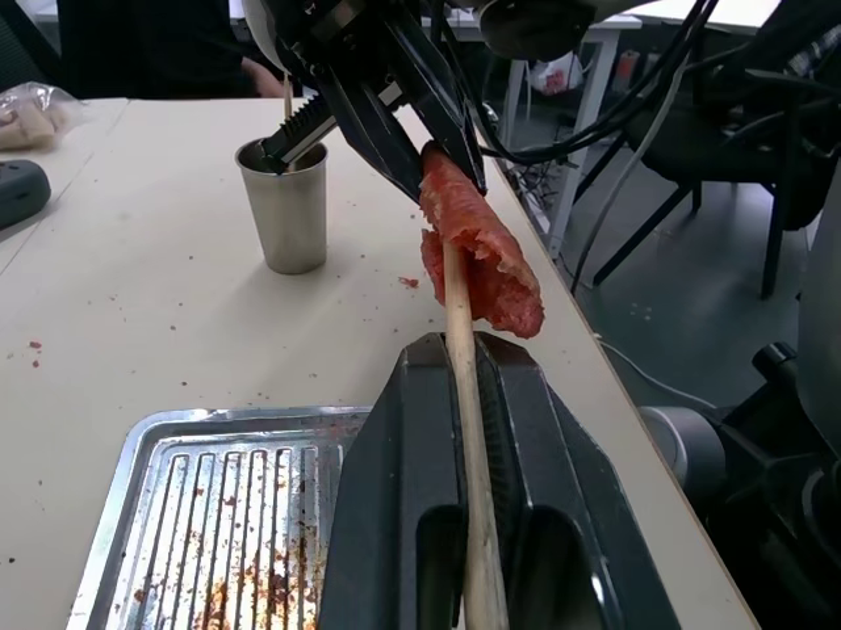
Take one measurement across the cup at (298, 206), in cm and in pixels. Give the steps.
Actual size ≈ 4.9 cm
Edge pixels: (252, 206), (325, 207)
Apparent size = √((325 − 252)² + (207 − 206)²) = 73 px
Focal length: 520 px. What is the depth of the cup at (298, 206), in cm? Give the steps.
Distance = focal length × actual size ÷ apparent size = 520 × 4.9 ÷ 73 = 34.9 cm
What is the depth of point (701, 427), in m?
0.410
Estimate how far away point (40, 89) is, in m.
0.550
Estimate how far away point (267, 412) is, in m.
0.268
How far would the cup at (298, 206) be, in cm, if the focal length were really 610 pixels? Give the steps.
Distance = focal length × actual size ÷ apparent size = 610 × 4.9 ÷ 73 = 40.9 cm
